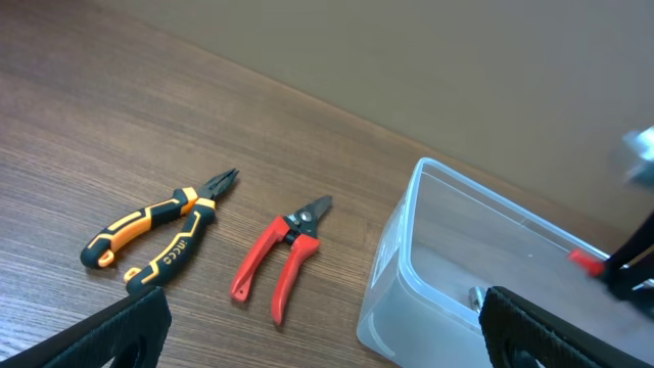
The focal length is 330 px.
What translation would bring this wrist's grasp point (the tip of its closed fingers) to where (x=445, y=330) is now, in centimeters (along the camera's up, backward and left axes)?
(-6.0, -11.7, -7.6)

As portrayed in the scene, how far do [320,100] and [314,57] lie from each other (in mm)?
75

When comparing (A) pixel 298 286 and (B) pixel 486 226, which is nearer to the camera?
(A) pixel 298 286

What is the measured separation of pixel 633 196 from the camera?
0.67 metres

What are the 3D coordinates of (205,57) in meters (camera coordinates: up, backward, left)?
(0.215, -0.559, 0.206)

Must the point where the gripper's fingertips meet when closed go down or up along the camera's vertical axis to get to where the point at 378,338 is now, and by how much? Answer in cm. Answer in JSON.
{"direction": "down", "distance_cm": 8.4}

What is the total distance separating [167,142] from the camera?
1.186 feet

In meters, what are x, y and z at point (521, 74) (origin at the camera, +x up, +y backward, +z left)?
(0.186, -0.553, -0.326)

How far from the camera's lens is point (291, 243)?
0.31 metres

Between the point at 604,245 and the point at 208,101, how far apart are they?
744 mm

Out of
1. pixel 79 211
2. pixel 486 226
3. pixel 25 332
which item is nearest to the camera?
pixel 25 332

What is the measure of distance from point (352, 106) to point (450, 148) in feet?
0.69

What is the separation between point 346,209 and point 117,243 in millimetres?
237

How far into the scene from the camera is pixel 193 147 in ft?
1.22

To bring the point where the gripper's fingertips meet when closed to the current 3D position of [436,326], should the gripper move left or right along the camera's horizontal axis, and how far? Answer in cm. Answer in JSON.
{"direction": "right", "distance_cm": 7.2}

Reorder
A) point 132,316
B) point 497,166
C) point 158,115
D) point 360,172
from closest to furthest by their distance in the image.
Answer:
1. point 132,316
2. point 158,115
3. point 360,172
4. point 497,166

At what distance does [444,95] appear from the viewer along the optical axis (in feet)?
1.93

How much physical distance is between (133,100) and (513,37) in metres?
0.56

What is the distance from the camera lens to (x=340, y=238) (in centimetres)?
35.4

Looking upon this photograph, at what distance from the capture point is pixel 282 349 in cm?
24.2

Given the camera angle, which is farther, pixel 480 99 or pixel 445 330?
pixel 480 99

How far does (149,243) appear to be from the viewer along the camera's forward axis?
0.861 ft

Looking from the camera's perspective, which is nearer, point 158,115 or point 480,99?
point 158,115

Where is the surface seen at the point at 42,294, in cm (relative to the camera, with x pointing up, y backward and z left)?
(-7.0, -20.8, 18.1)

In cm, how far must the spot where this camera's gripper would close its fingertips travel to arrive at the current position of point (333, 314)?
20.1

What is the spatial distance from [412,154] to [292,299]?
1.280 ft

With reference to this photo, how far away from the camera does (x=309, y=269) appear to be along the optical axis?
307 mm
